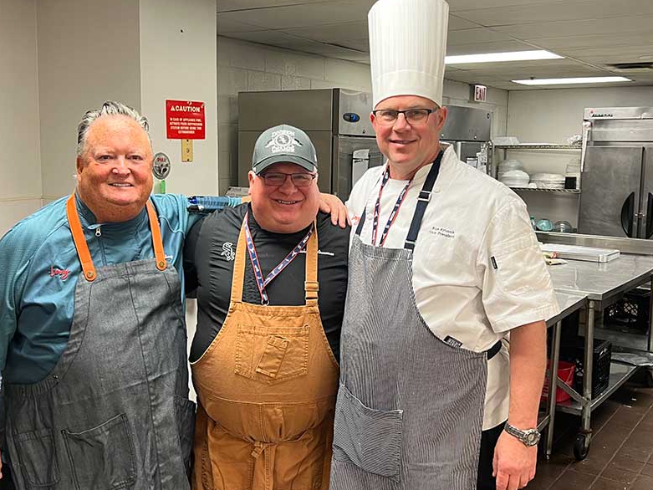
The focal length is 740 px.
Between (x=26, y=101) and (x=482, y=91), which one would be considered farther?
(x=482, y=91)

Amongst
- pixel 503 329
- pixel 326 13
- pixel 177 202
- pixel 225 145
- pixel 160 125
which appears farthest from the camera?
pixel 225 145

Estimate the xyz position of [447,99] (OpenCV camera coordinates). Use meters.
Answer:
(1.18, -1.42, 7.32)

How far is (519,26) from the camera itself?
4.34 metres

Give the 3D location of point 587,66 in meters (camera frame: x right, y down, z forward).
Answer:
(2.18, -1.50, 6.32)

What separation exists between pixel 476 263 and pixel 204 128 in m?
2.17

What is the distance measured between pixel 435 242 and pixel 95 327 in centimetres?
81

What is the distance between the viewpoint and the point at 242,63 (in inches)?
199

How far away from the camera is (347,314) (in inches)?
71.4

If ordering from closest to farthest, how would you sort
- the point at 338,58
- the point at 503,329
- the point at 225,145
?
the point at 503,329
the point at 225,145
the point at 338,58

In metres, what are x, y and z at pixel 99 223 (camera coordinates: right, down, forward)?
(-0.55, -0.05, 1.78)

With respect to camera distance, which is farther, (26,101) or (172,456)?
(26,101)

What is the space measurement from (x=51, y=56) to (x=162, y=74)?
2.03ft

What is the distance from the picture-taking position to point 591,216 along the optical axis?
7563 millimetres

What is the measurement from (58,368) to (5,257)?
0.28 meters

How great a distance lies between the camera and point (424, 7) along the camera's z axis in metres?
1.87

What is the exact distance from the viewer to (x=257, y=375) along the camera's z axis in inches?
70.5

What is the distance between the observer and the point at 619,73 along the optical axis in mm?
6798

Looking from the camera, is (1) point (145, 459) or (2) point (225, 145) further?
(2) point (225, 145)

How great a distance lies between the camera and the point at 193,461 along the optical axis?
1987mm

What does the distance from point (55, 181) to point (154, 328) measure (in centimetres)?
206

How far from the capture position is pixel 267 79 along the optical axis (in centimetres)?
531

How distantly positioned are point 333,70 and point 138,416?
467 cm
